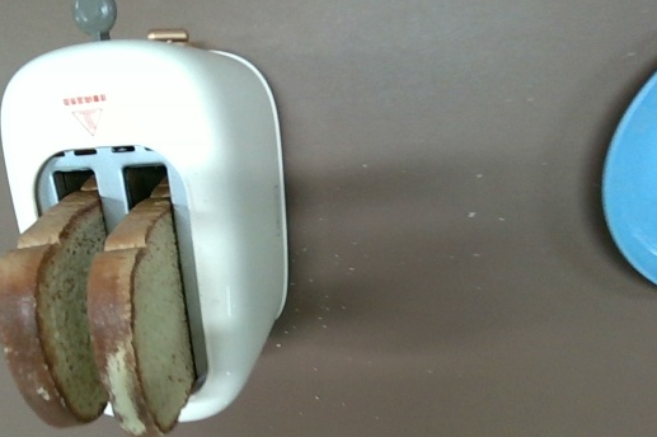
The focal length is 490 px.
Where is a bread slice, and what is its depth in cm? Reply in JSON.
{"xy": [136, 305], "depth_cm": 20.3}
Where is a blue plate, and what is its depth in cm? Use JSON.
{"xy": [633, 168], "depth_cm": 33.6}
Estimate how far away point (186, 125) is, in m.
0.236
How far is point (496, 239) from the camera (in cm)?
38.4
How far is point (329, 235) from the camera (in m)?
0.409
